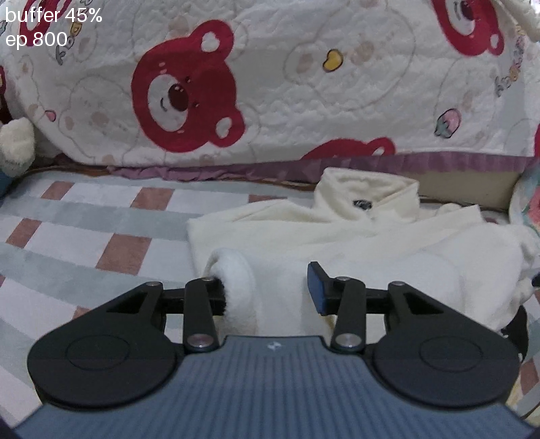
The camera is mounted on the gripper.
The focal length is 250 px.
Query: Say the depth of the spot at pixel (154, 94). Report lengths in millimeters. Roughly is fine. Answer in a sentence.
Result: It's roughly 392 millimeters from the lens.
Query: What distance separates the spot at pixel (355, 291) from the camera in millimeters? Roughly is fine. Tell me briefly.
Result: Estimated at 93 millimeters.
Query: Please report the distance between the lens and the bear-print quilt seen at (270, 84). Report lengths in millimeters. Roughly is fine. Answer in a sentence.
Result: It's roughly 395 millimeters from the lens.
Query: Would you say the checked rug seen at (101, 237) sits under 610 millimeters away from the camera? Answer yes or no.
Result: yes
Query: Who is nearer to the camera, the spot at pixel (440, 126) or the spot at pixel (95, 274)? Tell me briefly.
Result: Looks like the spot at pixel (95, 274).
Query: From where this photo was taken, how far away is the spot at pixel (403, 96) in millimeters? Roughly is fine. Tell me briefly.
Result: 394 millimeters from the camera.
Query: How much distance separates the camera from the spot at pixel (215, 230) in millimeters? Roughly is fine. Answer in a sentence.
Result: It's 330 millimeters away.
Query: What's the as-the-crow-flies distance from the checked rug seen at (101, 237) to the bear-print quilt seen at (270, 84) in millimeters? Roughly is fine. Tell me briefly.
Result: 367 millimeters
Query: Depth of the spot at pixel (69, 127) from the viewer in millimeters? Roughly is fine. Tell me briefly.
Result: Estimated at 405 millimeters.
